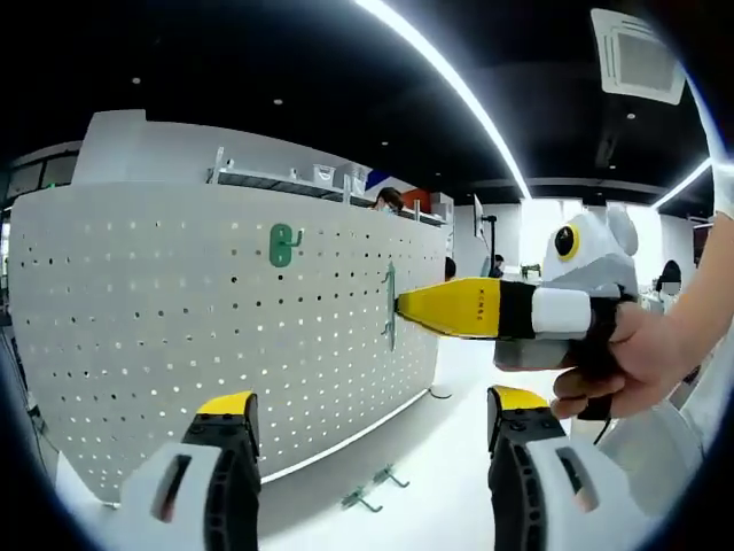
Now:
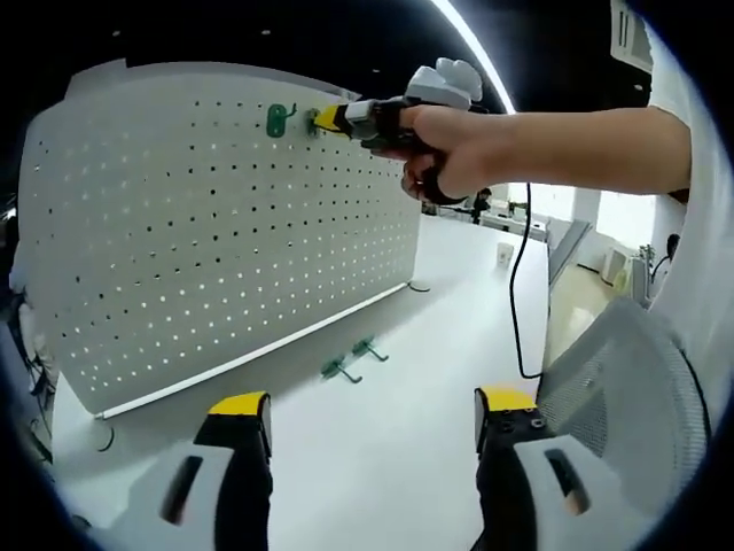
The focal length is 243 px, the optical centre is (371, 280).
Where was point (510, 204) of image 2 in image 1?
[523, 269]
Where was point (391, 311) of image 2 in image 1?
[412, 427]
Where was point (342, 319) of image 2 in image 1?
[360, 439]
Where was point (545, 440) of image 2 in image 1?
on the gripper
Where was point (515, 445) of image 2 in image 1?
on the gripper
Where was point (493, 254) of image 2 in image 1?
hidden
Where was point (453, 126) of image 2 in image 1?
moved
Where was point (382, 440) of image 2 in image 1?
out of view
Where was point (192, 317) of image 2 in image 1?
hidden
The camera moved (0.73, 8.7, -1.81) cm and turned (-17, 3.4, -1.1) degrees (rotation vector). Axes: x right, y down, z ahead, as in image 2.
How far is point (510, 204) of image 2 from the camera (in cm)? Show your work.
Match in image 1: (523, 269)
Lens distortion: too large to triangulate
Estimated depth: about 340.3 cm
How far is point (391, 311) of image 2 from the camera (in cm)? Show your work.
Match in image 1: (412, 427)
Lens distortion: too large to triangulate
Estimated depth: about 47.5 cm
